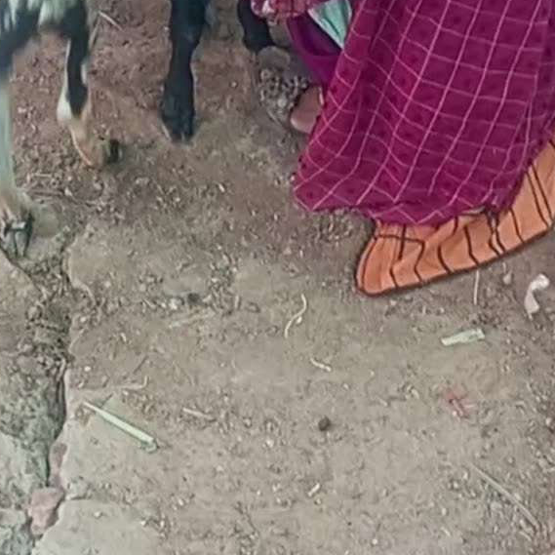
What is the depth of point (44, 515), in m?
2.629
